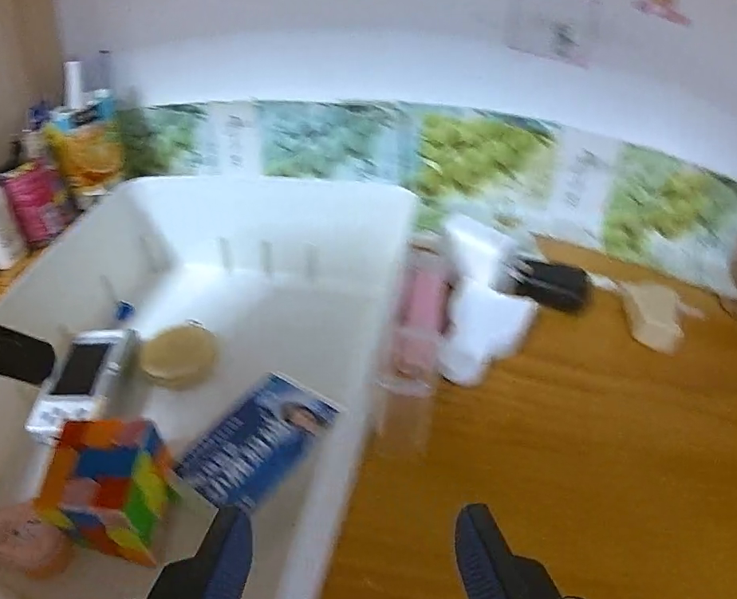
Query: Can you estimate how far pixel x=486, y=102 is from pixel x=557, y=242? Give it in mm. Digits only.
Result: 147
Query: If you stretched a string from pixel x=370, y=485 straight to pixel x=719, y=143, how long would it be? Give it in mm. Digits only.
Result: 430
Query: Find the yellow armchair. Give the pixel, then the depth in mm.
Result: Not in view.
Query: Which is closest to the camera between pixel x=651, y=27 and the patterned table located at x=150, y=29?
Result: Patterned table not found.
